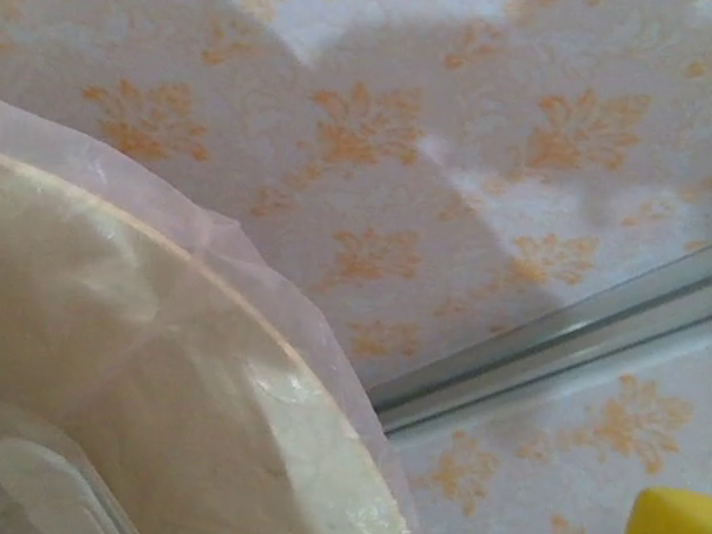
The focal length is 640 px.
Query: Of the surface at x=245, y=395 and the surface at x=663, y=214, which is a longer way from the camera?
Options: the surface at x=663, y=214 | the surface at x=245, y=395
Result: the surface at x=663, y=214
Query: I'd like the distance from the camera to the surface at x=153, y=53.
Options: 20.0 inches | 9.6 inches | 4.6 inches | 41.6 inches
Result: 9.6 inches
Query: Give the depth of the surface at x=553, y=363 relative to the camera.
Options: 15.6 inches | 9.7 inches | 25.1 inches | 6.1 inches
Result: 15.6 inches
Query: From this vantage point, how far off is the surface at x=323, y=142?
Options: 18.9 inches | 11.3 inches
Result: 11.3 inches
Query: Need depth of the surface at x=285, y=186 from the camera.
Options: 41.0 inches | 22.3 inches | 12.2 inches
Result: 12.2 inches
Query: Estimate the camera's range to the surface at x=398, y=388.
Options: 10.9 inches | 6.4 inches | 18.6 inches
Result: 18.6 inches
